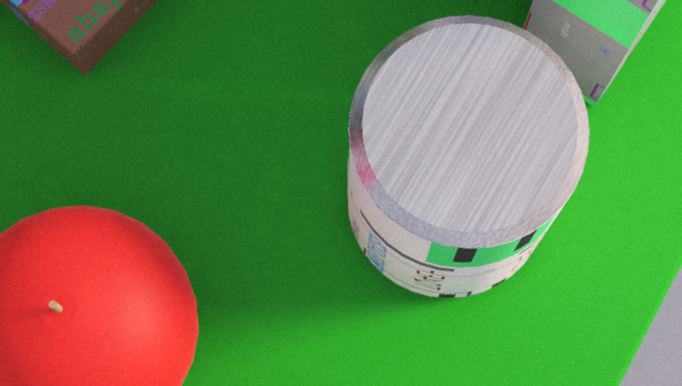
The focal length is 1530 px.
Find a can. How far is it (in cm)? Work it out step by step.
Position in the image: (462, 153)
Endpoints: (357, 86), (553, 219)
Size in the image = sqrt((553 - 357)^2 + (219 - 86)^2) = 237 px
Real size ≈ 7.2 cm
Distance from the camera = focal length * real size / size in the image = 1530 * 7.2 / 237 = 46.5 cm
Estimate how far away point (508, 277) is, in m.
0.567
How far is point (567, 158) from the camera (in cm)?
46.4
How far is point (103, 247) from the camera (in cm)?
49.9
